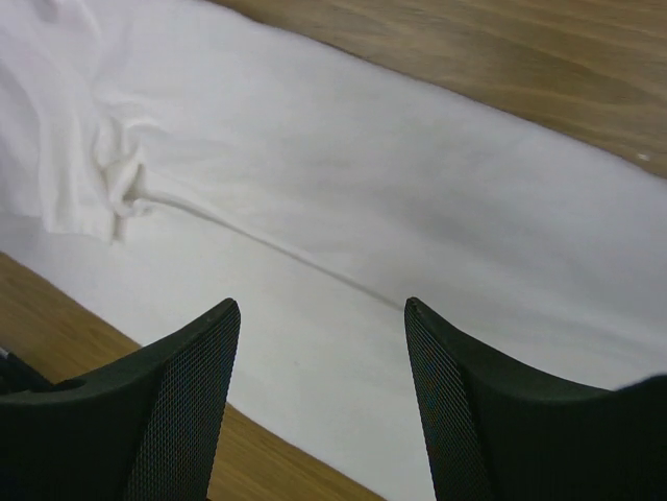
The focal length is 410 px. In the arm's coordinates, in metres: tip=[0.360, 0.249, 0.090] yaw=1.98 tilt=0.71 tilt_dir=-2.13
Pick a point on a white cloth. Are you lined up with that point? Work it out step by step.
White cloth: at (401, 187)
Going straight down, the gripper lands at: (384, 253)
Offset right in the picture ≈ 0.008 m
Offset up in the picture ≈ 0.034 m
Picture right, in the arm's axes = (cos(yaw), sin(yaw)) = (cos(1.98), sin(1.98)) = (-0.398, 0.917)
Picture up, in the arm's axes = (-sin(yaw), cos(yaw)) = (-0.917, -0.398)
Move = offset right × picture right + offset up × picture up = 0.008 × (-0.398, 0.917) + 0.034 × (-0.917, -0.398) = (-0.034, -0.006) m
Target = tip + move = (0.360, 0.249) + (-0.034, -0.006) = (0.326, 0.243) m
Distance to move = √((-0.034)² + (-0.006)²) = 0.035 m
Lined up (within 0.02 m)? 0.035 ≥ 0.02, so no
